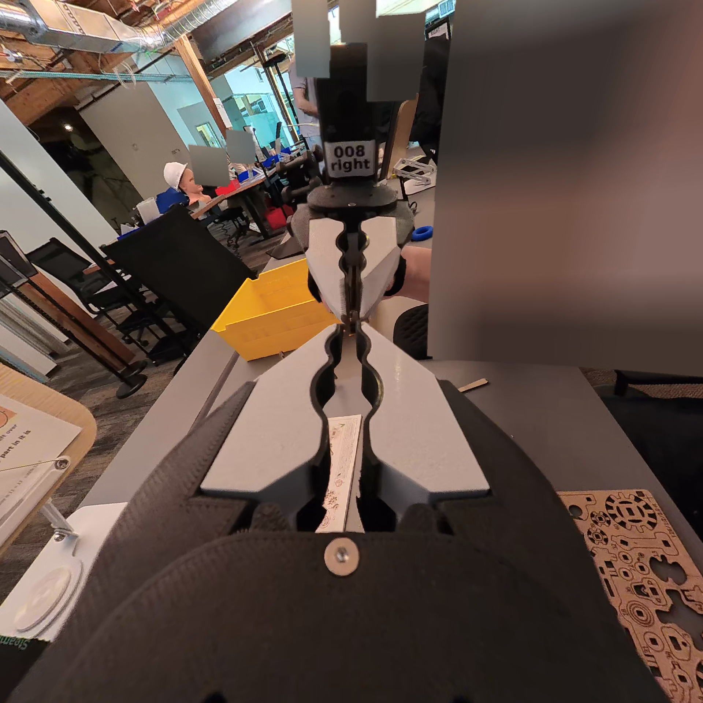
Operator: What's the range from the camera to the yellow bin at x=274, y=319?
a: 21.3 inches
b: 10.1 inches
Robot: a
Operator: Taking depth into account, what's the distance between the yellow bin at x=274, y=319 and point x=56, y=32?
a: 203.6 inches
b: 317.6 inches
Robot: a
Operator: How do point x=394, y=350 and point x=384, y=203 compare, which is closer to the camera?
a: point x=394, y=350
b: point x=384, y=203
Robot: a
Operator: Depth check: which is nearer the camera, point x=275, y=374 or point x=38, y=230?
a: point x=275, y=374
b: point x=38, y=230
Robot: a
